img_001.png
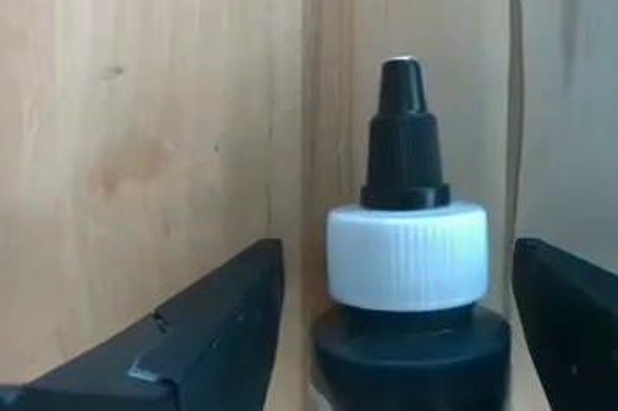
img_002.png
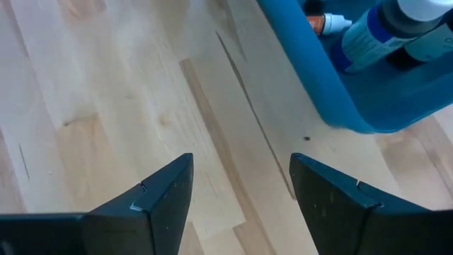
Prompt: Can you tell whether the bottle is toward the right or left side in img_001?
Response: right

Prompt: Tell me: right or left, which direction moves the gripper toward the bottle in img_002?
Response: right

